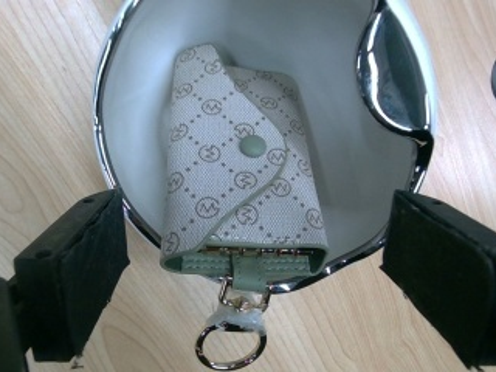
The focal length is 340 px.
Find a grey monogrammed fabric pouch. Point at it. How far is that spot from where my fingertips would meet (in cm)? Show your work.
Where the fingertips would meet: pixel (252, 205), depth ≈ 11.2 cm
Grey monogrammed fabric pouch: pixel (244, 205), depth ≈ 12.5 cm
Forward = object depth − fingertip depth = 12.5 − 11.2 = 1.3 cm
Right of the fingertips ≈ -0.2 cm
Down from the fingertips ≈ 0.1 cm
Straight-line distance = √(forward² + right² + down²) = √(1.3² + (-0.2)² + 0.1²) = 1.3 cm
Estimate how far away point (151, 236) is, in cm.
13.0
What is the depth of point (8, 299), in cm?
6.1
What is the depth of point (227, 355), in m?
0.225
